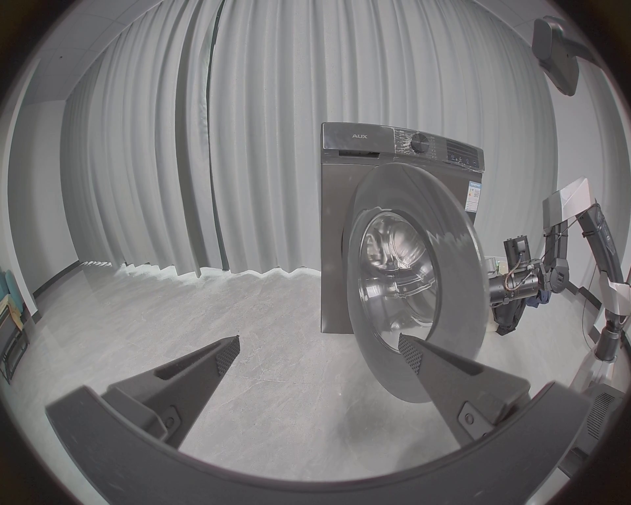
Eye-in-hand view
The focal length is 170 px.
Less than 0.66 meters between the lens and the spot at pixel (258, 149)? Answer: No.
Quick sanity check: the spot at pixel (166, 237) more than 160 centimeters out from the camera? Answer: No.
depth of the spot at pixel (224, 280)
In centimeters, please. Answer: About 119.9 centimeters.
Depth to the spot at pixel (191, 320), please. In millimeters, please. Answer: About 803 millimeters.
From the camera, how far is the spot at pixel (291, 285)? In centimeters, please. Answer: About 115.9 centimeters.
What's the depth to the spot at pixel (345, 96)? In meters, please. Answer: About 0.765 meters.
